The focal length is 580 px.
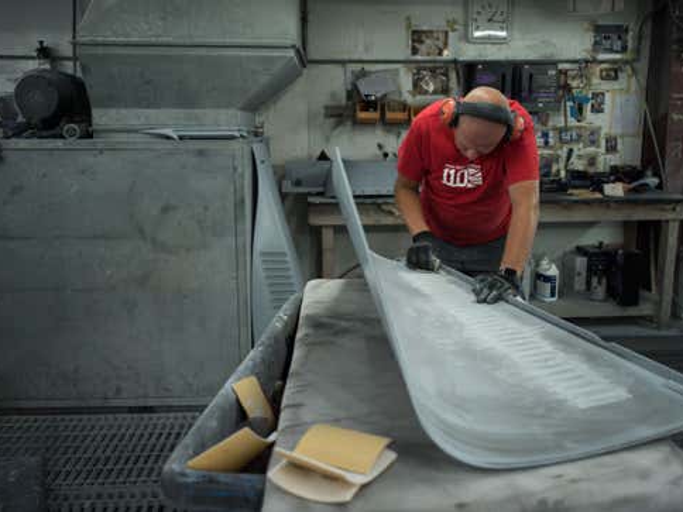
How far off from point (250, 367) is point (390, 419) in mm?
324

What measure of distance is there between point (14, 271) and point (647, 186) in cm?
353

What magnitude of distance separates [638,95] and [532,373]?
12.0 feet

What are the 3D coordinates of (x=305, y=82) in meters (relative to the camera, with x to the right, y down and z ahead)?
(-0.23, -1.13, 3.77)

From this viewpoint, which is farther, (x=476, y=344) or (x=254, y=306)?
(x=254, y=306)

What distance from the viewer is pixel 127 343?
2530 millimetres

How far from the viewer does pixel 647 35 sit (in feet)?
12.3

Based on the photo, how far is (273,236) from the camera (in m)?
2.53

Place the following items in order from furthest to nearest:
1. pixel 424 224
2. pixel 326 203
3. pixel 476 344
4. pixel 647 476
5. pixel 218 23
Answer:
pixel 326 203 → pixel 218 23 → pixel 424 224 → pixel 476 344 → pixel 647 476

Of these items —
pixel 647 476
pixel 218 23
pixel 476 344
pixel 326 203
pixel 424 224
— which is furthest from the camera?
pixel 326 203

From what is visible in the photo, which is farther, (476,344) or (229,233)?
(229,233)

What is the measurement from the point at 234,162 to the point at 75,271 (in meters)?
0.81

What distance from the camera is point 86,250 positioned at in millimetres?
2481

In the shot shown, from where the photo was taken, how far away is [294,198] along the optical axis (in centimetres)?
385

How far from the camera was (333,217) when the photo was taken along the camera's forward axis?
3.39 m

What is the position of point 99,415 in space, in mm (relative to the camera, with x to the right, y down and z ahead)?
(-1015, 672, 2503)

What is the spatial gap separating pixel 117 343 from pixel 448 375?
201cm

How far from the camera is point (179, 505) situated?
0.71m

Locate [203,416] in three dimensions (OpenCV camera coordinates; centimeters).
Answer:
(-20, 23, 84)

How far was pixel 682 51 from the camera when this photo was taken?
11.6 ft

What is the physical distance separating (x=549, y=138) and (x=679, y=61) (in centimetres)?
91

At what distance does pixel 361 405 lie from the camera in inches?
33.0
